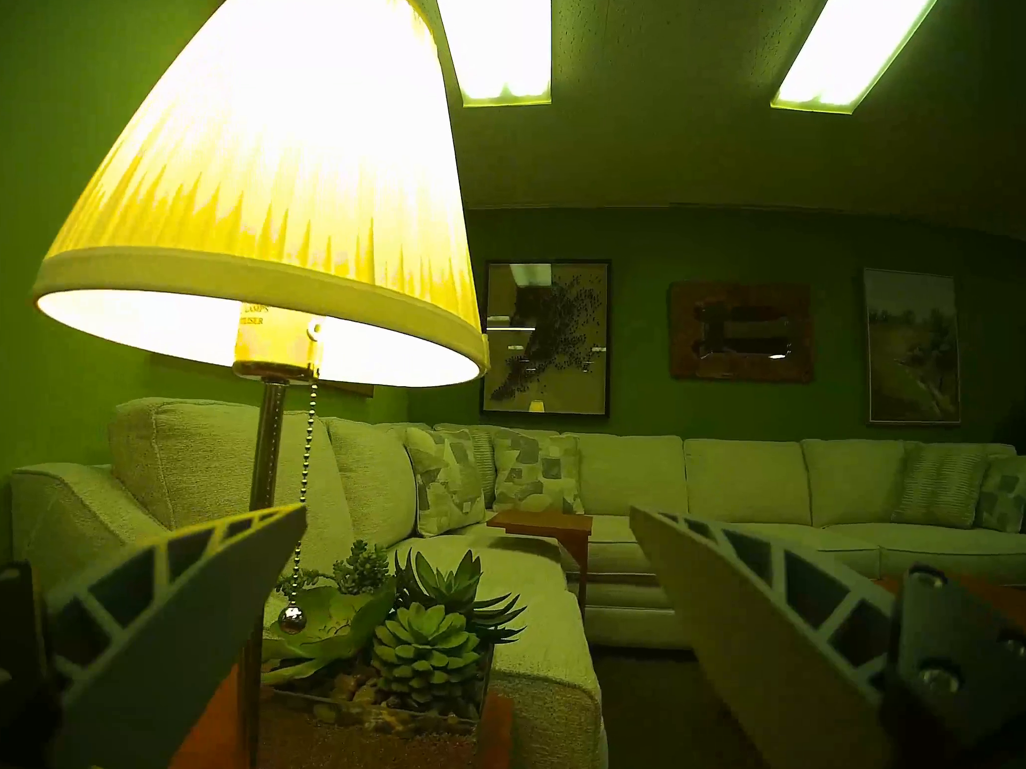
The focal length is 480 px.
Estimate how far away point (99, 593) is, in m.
0.062
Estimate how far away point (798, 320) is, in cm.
279.2
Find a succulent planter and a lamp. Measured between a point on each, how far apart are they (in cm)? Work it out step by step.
Succulent planter: at (395, 756), depth ≈ 33.9 cm
Lamp: at (267, 226), depth ≈ 15.5 cm
Offset across the image ≈ 34.1 cm
Depth offset = 33.9 − 15.5 = 18.4 cm
Straight-line distance = √(offset across the image² + depth offset²) = √(34.1² + 18.4²) = 38.7 cm
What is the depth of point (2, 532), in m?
0.680
